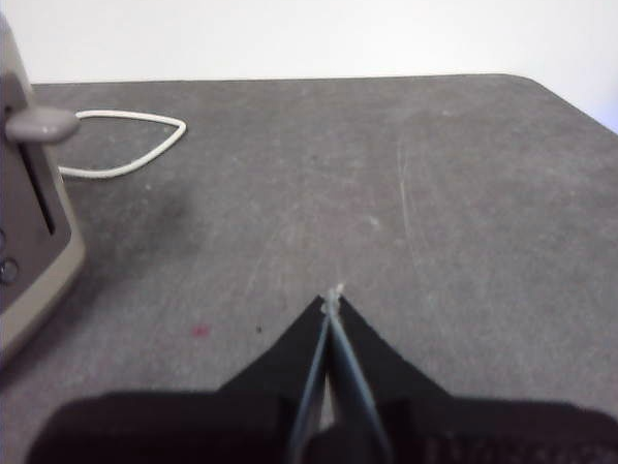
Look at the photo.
Check whether the button located at (9, 270) lies right of the TCP. Format: JSON

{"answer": false}

From this vantage point, how far off is the button located at (9, 270)? (in mm) Format: JSON

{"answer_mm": 247}

